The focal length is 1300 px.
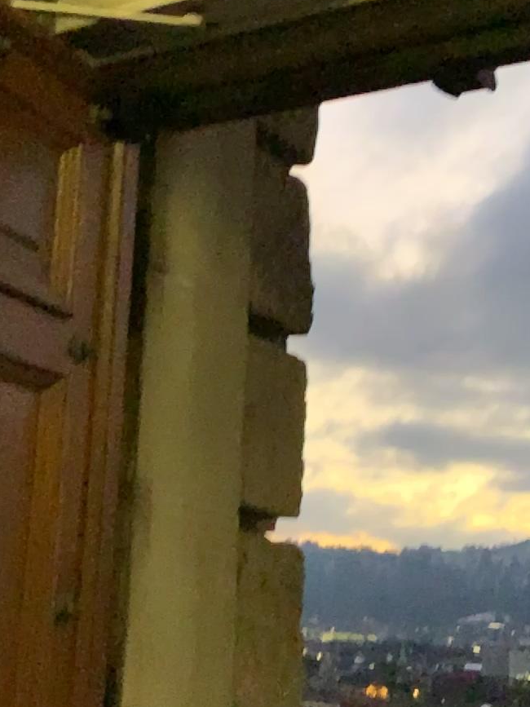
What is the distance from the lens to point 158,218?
295 cm

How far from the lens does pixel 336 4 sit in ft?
8.58

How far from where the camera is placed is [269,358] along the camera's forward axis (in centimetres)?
338

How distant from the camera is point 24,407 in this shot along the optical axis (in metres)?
2.46

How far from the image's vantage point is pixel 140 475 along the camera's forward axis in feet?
9.23

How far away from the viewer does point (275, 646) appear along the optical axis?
3.32m

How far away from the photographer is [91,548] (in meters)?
2.63
